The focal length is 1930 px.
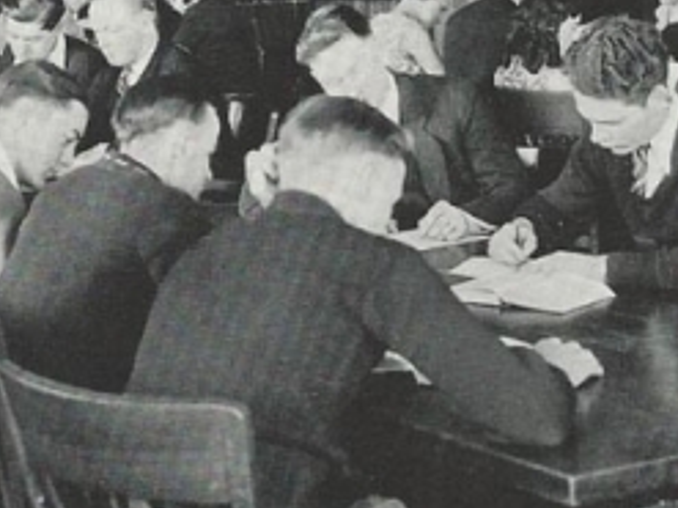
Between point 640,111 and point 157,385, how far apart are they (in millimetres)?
1524

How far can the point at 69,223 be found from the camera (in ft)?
11.5

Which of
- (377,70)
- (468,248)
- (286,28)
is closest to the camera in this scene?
(468,248)

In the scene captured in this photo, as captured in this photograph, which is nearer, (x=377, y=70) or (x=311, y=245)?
(x=311, y=245)

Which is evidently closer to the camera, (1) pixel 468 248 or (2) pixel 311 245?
(2) pixel 311 245

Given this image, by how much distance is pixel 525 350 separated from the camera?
112 inches

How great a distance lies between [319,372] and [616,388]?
1.74 ft

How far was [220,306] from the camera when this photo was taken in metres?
2.74

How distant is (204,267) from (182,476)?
1.34ft

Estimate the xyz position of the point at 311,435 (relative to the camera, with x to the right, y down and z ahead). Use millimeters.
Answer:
(-37, 252, 2717)

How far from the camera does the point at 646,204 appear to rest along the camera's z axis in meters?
4.12

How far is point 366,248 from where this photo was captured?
271 cm

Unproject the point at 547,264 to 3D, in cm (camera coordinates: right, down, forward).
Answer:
(42, 2, 389)

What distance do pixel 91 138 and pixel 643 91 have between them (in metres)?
3.31

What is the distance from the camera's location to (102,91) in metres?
7.01

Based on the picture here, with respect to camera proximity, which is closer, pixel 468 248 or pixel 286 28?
pixel 468 248

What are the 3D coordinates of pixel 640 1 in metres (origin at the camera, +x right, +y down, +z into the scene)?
(1.66, -1.39, 10.48)

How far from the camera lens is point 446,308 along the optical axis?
2.66 metres

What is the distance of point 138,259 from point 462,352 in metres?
1.01

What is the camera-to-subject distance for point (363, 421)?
2952mm

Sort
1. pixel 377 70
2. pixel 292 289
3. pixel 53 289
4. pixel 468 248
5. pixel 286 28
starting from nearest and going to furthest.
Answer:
pixel 292 289, pixel 53 289, pixel 468 248, pixel 377 70, pixel 286 28

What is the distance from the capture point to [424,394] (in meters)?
3.01

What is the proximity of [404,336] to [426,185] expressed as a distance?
2451mm
